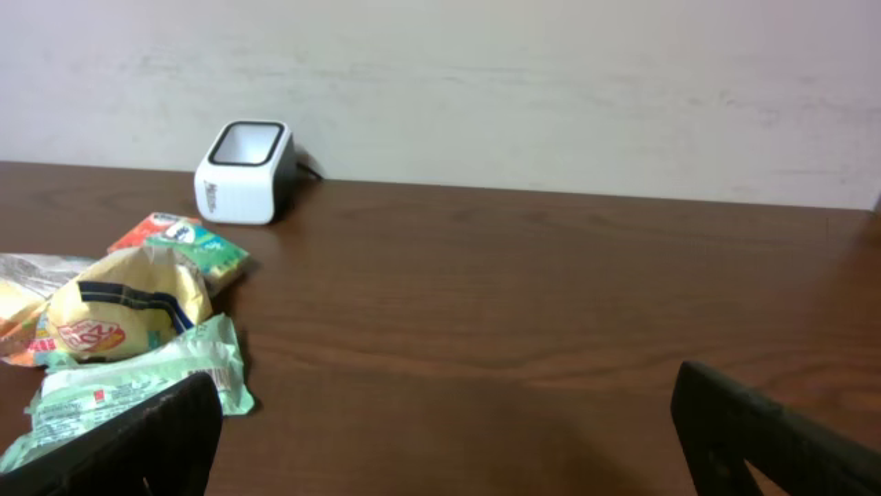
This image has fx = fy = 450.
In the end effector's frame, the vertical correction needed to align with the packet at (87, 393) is 11 cm down.
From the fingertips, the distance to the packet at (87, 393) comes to 26 cm.
